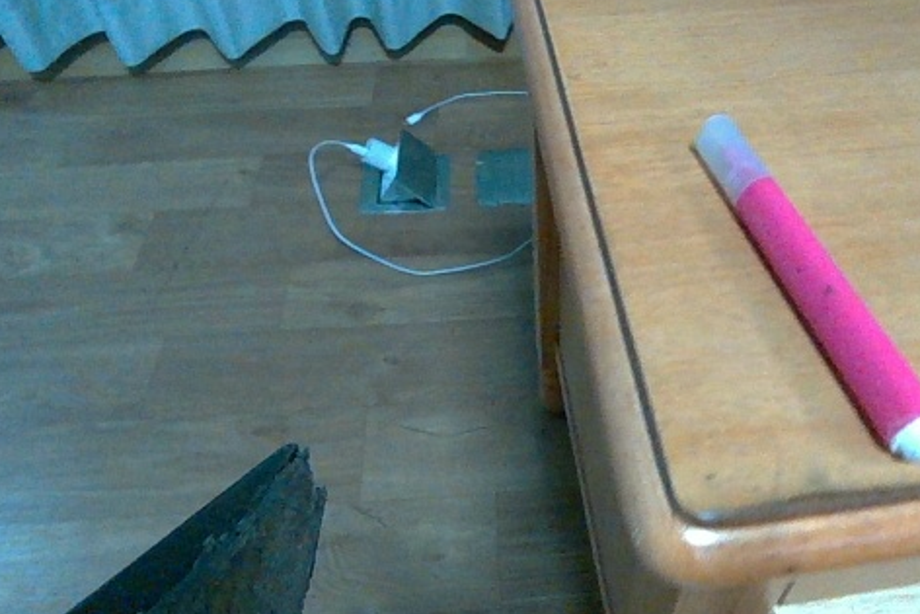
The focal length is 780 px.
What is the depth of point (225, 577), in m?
0.078
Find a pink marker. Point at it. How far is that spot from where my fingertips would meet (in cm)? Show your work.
Where the fingertips would meet: pixel (620, 486), depth ≈ 10.2 cm
Pink marker: pixel (901, 414), depth ≈ 19.2 cm
Forward = object depth − fingertip depth = 19.2 − 10.2 = 9.0 cm
Right of the fingertips ≈ 7.8 cm
Down from the fingertips ≈ 0.1 cm
Distance = √(forward² + right² + down²) = √(9.0² + 7.8² + 0.1²) = 11.9 cm
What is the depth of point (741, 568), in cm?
18.8
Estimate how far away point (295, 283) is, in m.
0.950
